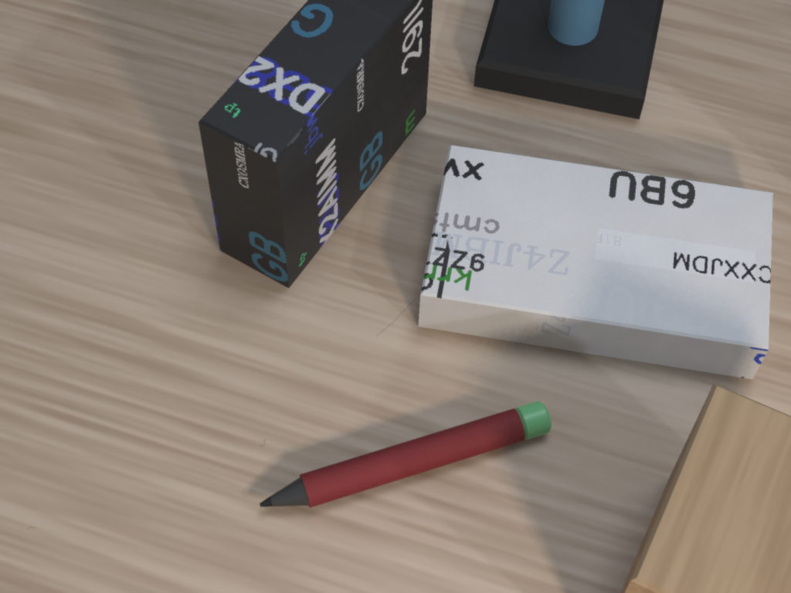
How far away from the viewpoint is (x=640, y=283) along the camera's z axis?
418 mm

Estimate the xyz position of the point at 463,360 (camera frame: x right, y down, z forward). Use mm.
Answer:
(22, 20, 427)

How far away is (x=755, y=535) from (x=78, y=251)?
23.8cm

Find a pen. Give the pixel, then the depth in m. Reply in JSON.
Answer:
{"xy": [414, 456], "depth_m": 0.398}

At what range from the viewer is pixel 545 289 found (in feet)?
1.367

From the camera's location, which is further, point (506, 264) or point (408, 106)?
point (408, 106)

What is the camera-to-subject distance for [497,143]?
1.552ft

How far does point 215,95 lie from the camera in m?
0.482

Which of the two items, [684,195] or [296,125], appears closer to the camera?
[296,125]

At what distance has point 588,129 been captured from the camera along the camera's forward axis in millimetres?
477

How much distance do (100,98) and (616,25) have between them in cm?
18.8

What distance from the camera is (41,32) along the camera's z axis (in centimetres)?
49.6

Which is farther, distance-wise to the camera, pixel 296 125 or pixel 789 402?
pixel 789 402

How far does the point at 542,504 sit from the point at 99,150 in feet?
0.650

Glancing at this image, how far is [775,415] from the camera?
348 millimetres

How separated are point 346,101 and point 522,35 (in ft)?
0.335

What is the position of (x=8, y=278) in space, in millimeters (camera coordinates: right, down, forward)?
(-128, -6, 440)

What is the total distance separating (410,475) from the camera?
40.0 cm
